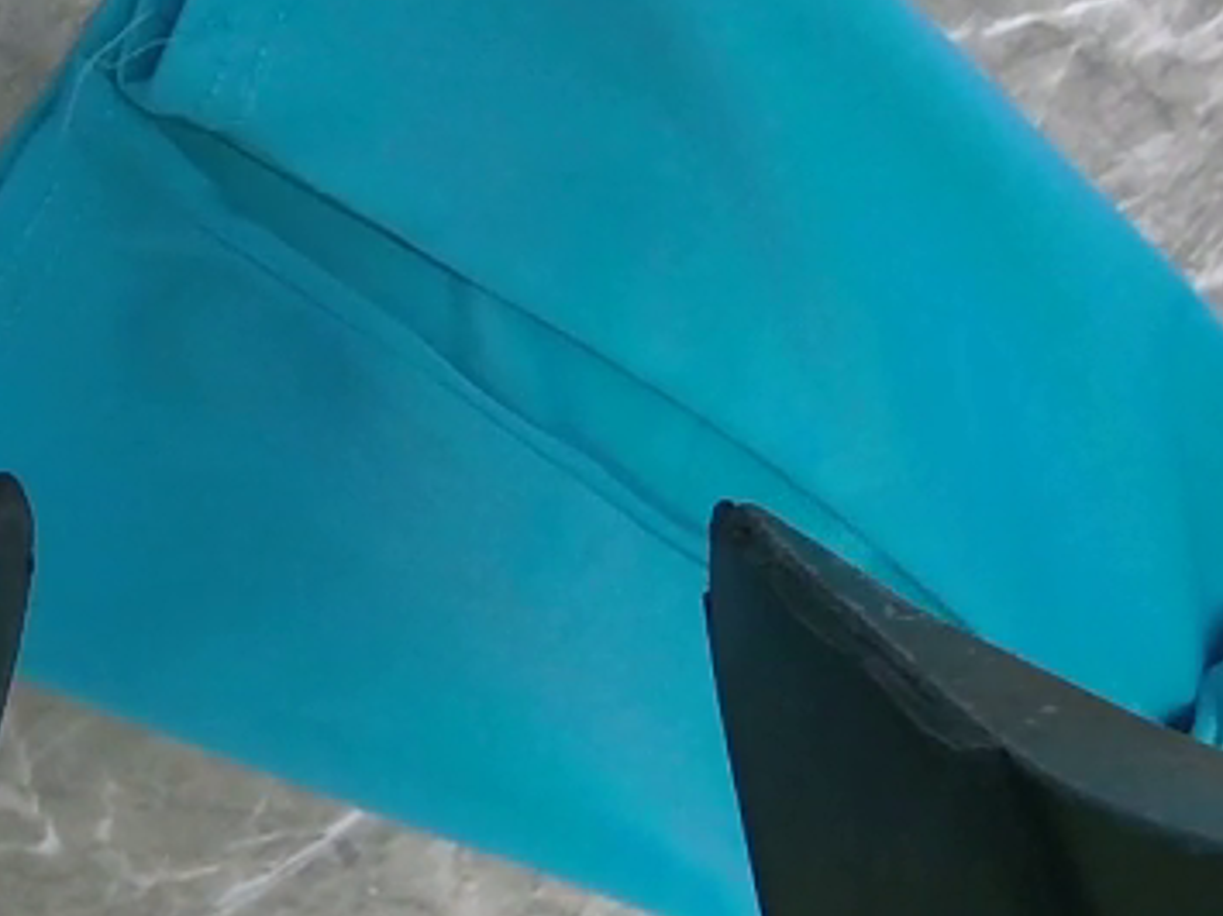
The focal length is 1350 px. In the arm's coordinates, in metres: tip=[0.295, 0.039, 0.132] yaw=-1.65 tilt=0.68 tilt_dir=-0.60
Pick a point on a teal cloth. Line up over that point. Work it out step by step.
Teal cloth: pixel (497, 194)
Going straight down, the gripper lands at: (164, 283)
Offset right in the picture: about 0.065 m
Offset up in the picture: about 0.013 m
Picture right, in the arm's axes = (cos(yaw), sin(yaw)) = (cos(-1.65), sin(-1.65)) = (-0.079, -0.997)
Picture up, in the arm's axes = (-sin(yaw), cos(yaw)) = (0.997, -0.079)
Move = offset right * picture right + offset up * picture up = 0.065 * (-0.079, -0.997) + 0.013 * (0.997, -0.079) = (0.008, -0.066) m
New position = tip + move = (0.295, 0.039) + (0.008, -0.066) = (0.303, -0.027) m
Distance to move = sqrt(0.008^2 + (-0.066)^2) = 0.066 m
Lined up to begin with (within 0.02 m)? 0.066 >= 0.02, so no
